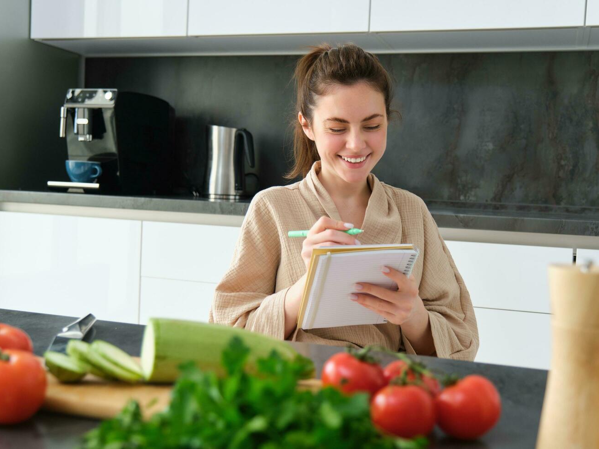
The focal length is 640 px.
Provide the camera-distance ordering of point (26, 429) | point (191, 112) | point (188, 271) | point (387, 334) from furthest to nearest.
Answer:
point (191, 112), point (188, 271), point (387, 334), point (26, 429)

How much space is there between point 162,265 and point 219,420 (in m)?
2.02

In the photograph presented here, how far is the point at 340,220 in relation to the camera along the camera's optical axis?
1469 mm

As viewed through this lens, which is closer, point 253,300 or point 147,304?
point 253,300

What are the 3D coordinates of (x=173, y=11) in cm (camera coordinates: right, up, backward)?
(-52, 88, -263)

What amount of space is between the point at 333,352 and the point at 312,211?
553 millimetres

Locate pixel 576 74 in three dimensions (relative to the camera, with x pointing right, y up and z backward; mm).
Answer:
(1112, 600, -2568)

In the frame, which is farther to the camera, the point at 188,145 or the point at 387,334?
the point at 188,145

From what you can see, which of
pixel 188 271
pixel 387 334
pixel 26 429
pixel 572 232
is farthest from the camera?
pixel 188 271

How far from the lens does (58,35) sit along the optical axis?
282 centimetres

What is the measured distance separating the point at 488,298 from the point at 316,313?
1098mm

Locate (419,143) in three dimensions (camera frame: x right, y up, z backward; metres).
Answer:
(0.52, 0.35, -2.77)

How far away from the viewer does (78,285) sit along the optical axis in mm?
2554

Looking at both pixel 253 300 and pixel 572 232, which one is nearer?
pixel 253 300

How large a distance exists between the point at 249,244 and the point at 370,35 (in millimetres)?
1370

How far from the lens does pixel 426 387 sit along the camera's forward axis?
623mm

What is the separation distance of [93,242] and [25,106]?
2.77 ft

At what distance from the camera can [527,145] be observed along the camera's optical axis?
2638 millimetres

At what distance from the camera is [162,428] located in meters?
0.46

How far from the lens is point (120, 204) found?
7.99 ft

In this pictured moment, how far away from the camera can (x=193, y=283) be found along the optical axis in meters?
2.38

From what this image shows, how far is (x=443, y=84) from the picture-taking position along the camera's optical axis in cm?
273

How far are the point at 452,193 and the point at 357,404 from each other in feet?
7.80
